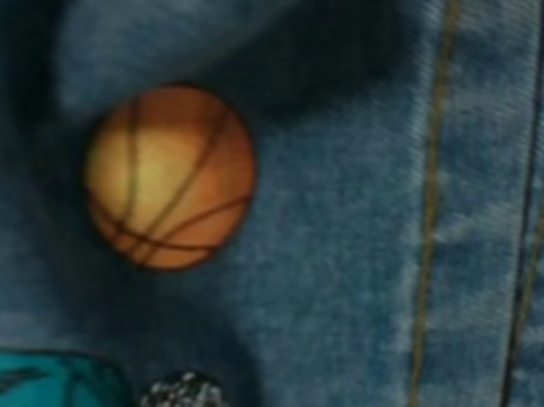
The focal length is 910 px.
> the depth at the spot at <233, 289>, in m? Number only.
0.147
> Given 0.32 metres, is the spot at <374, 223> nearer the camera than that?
yes
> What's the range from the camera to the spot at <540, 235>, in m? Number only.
0.152
